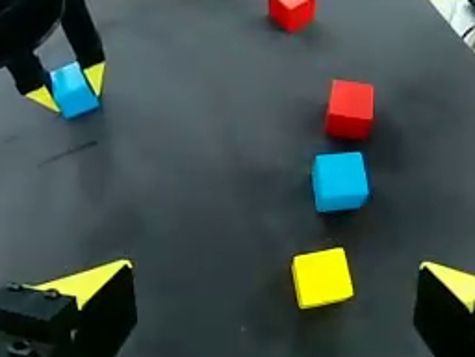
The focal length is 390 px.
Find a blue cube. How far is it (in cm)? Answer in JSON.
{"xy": [340, 177], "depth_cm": 24.4}
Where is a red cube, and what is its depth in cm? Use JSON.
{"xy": [290, 0], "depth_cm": 32.3}
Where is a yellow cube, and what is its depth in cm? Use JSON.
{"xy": [320, 274], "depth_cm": 21.4}
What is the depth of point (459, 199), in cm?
26.8
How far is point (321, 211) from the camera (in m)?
0.263
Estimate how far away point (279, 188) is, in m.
0.273
